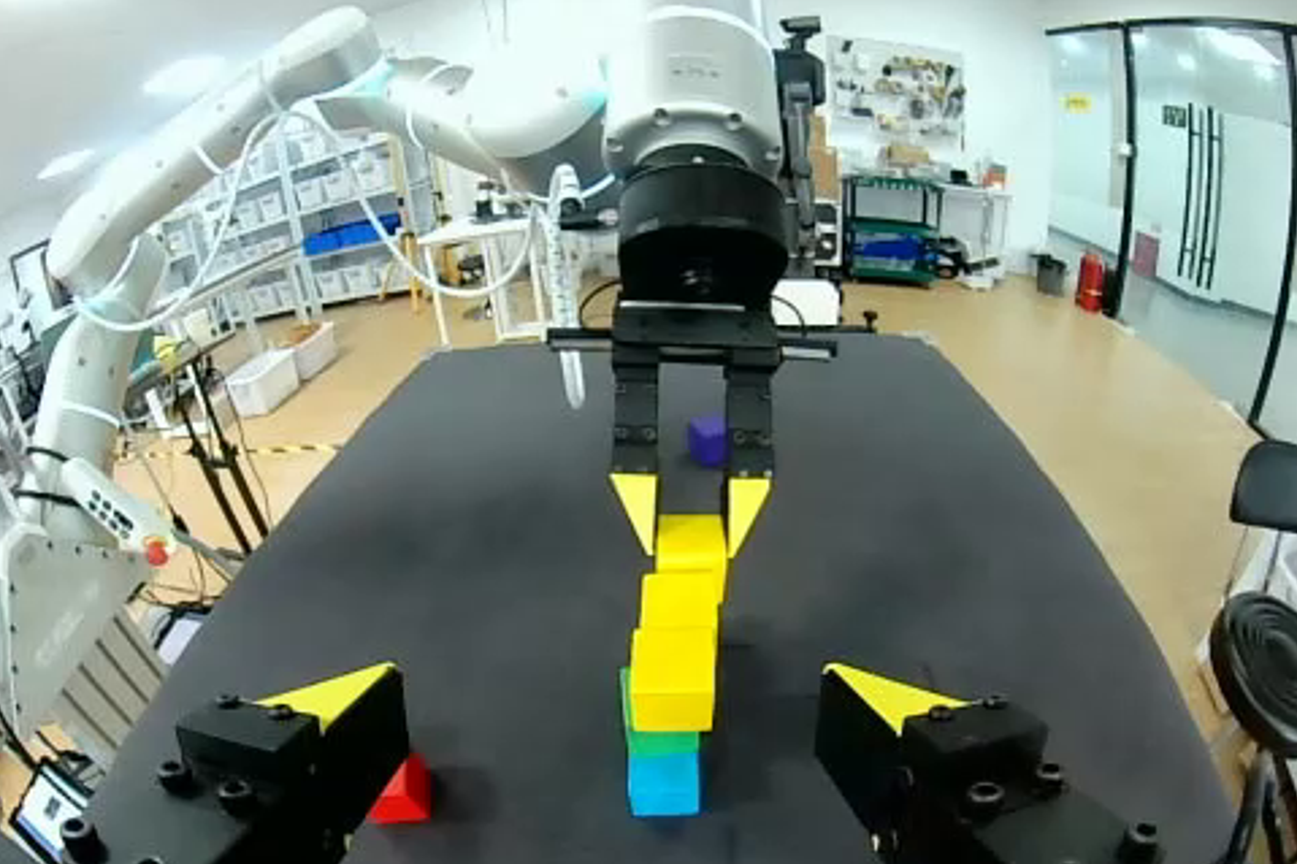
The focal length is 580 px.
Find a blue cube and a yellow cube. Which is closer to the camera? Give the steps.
Blue cube: at (659, 778), depth ≈ 22.0 cm
Yellow cube: at (672, 689), depth ≈ 19.1 cm
Depths: 19.1 < 22.0
Closer to the camera: yellow cube
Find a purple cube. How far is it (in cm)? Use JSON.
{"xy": [708, 440], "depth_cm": 45.3}
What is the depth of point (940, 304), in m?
3.19
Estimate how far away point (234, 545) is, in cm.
165.2
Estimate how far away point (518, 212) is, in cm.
233.9
